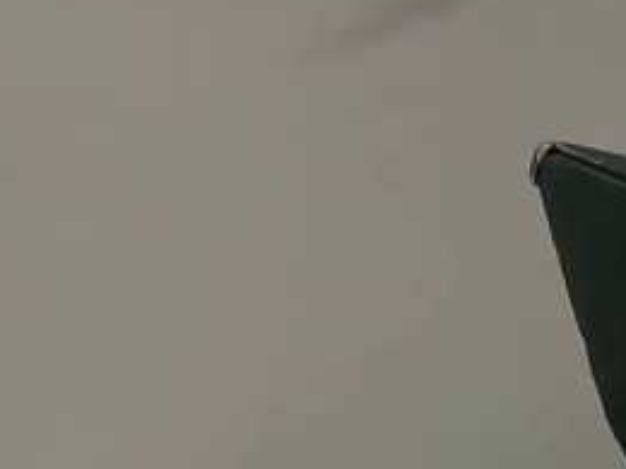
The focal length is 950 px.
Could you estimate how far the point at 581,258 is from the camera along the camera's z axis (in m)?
0.104

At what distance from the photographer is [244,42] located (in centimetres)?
32.7

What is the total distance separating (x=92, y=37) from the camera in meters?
0.333

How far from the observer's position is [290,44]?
0.325m

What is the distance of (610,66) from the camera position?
0.317m

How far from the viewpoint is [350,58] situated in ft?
1.050
